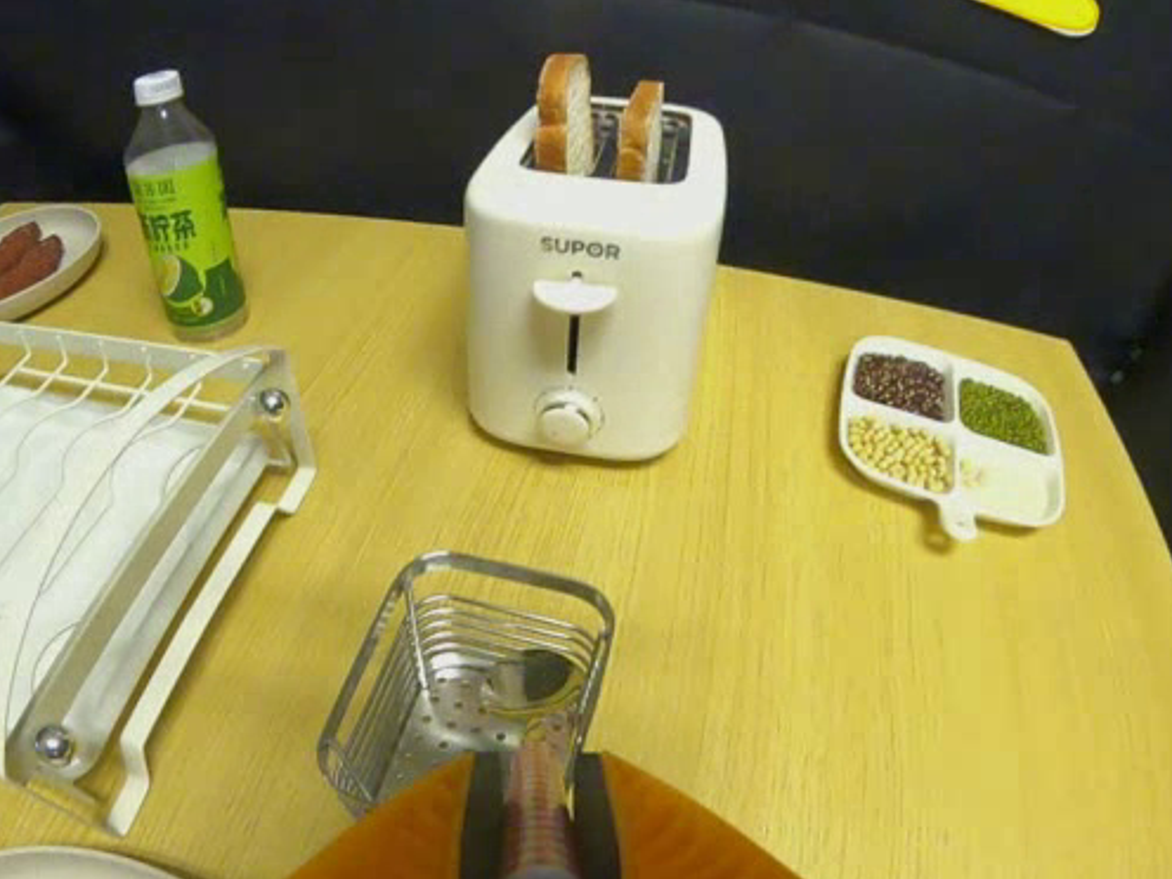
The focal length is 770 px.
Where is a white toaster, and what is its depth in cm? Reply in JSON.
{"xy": [584, 244], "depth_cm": 31.5}
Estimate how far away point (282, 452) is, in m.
0.371
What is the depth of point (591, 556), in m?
0.353
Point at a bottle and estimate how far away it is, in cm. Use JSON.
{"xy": [176, 154], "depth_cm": 38.3}
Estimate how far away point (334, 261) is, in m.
0.555
